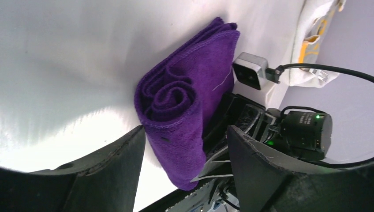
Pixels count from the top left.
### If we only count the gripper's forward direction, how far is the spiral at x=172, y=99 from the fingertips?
0.03 m

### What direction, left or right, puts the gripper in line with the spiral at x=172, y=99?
left

